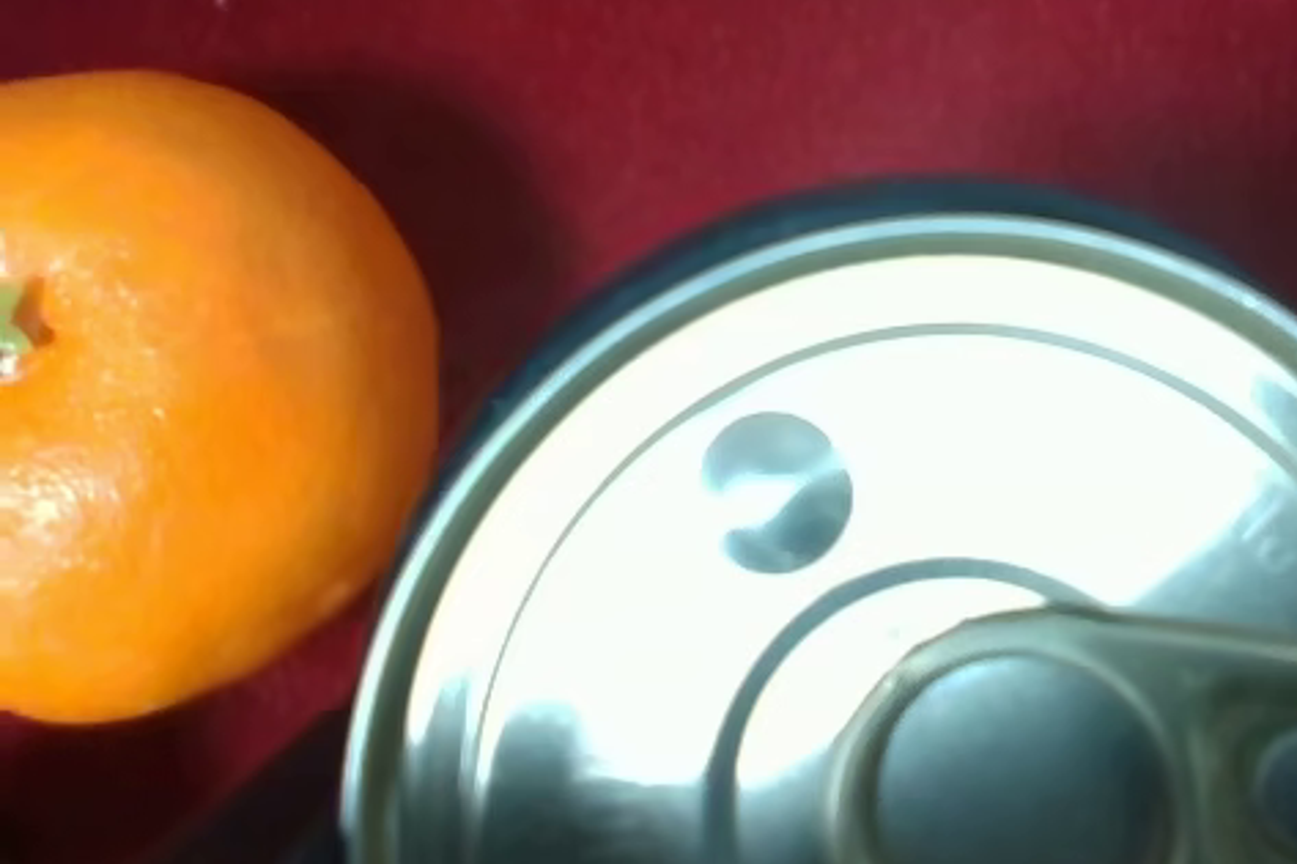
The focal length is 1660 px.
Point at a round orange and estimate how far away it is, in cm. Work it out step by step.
Location: (165, 399)
Opposite edges: (219, 89), (219, 687)
Apparent span = 687 - 89 = 598 px
Real span ≈ 6.7 cm
Depth = focal length × real span / apparent span = 1660 × 6.7 / 598 = 18.6 cm
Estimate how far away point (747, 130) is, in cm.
23.1
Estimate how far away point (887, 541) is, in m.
0.097
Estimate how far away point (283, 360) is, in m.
0.179
